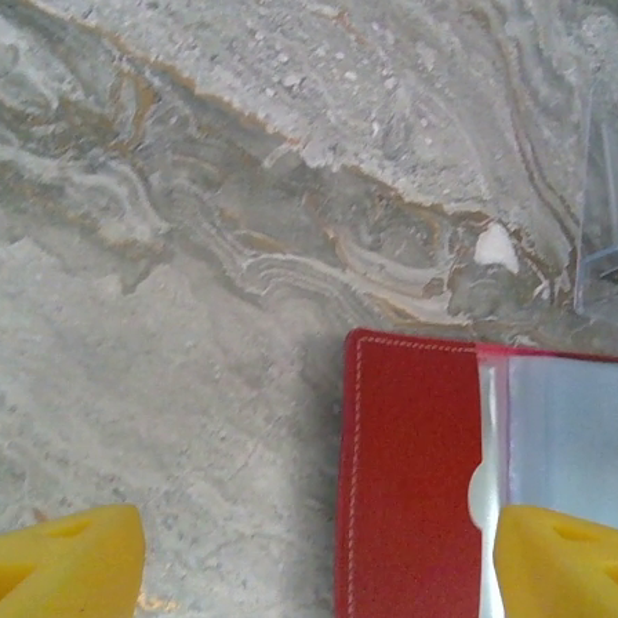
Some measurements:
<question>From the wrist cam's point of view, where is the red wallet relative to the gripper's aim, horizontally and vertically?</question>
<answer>The move is 0.030 m to the right and 0.070 m down.</answer>
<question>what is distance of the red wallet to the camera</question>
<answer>Roughly 0.164 m.</answer>
